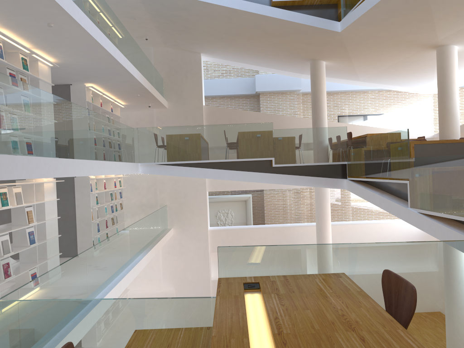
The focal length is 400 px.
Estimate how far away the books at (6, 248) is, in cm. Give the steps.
Edges: (4, 239), (7, 254)
Real span: about 20.3 cm
Apparent span = sqrt((7 - 4)^2 + (254 - 239)^2) = 15 px
Distance from the camera = focal length * real span / apparent span = 400 * 20.3 / 15 = 541.3 cm
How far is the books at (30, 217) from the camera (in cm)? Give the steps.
Edges: (29, 210), (31, 223)
Real span: about 21.1 cm
Apparent span = sqrt((31 - 29)^2 + (223 - 210)^2) = 13 px
Distance from the camera = focal length * real span / apparent span = 400 * 21.1 / 13 = 649.2 cm
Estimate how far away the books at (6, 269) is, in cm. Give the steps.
Edges: (5, 263), (8, 278)
Real span: about 21.1 cm
Apparent span = sqrt((8 - 5)^2 + (278 - 263)^2) = 15 px
Distance from the camera = focal length * real span / apparent span = 400 * 21.1 / 15 = 562.7 cm
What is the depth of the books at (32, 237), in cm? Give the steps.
Edges: (31, 231), (33, 244)
Real span: about 21.2 cm
Apparent span = sqrt((33 - 31)^2 + (244 - 231)^2) = 13 px
Distance from the camera = focal length * real span / apparent span = 400 * 21.2 / 13 = 652.3 cm
